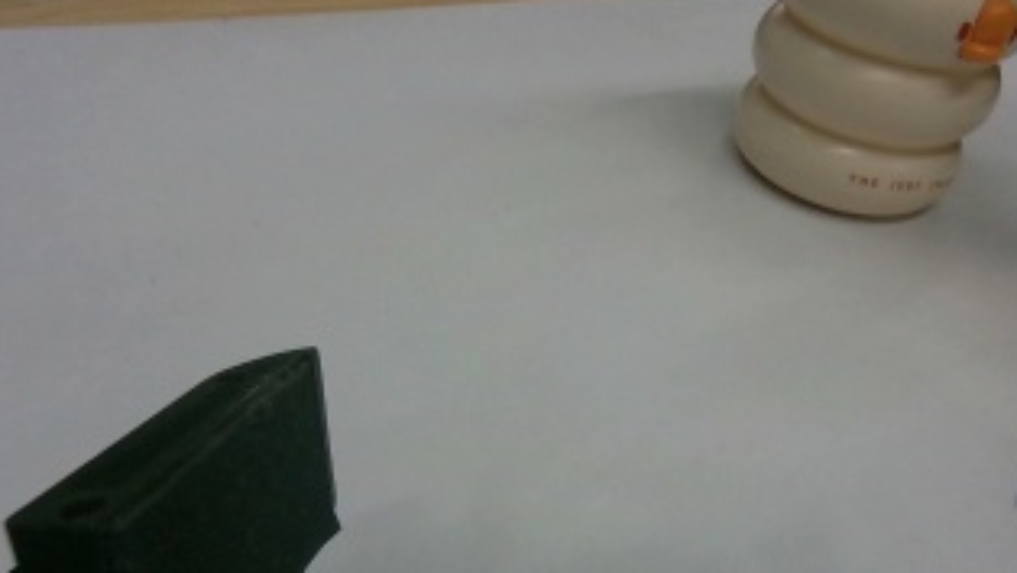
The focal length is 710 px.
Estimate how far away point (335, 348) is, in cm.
20.4
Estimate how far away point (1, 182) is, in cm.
23.3
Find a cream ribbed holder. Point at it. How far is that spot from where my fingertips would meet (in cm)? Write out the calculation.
Where the fingertips would meet: at (668, 397), depth: about 11.4 cm
Cream ribbed holder: at (889, 33), depth: about 24.8 cm
Ahead = object depth - fingertip depth = 24.8 - 11.4 = 13.4 cm
Right of the fingertips: about 9.0 cm
Down from the fingertips: about -12.0 cm
Distance = sqrt(ahead^2 + right^2 + down^2) = sqrt(13.4^2 + 9.0^2 + (-12.0)^2) = 20.1 cm
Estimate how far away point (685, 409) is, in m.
0.209
